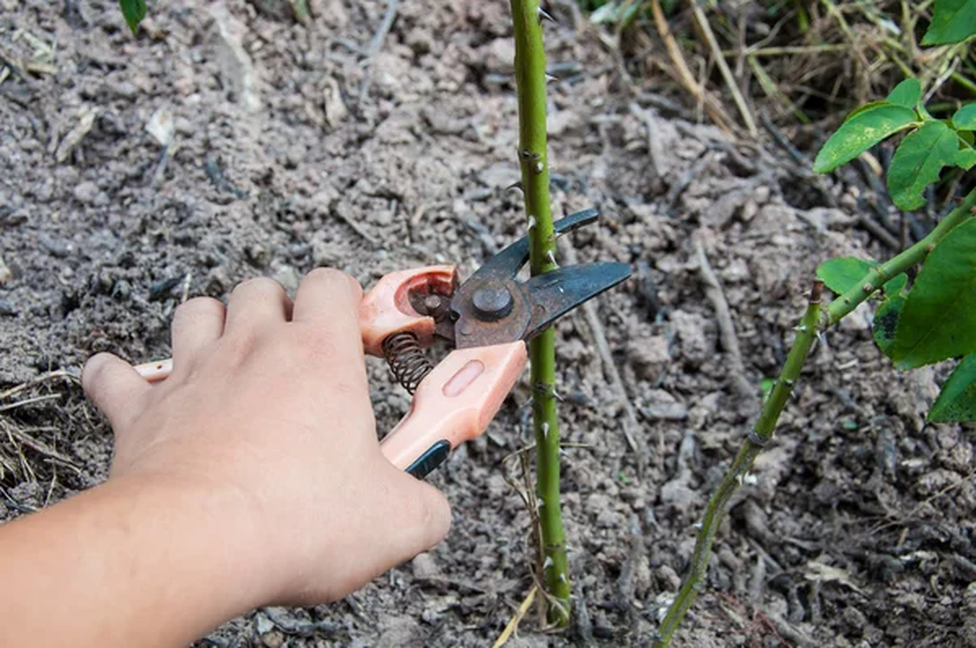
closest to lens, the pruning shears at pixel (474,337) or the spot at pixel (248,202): pruning shears at pixel (474,337)
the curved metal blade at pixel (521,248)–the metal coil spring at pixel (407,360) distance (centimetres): 6.8
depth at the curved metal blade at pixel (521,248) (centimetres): 58.1
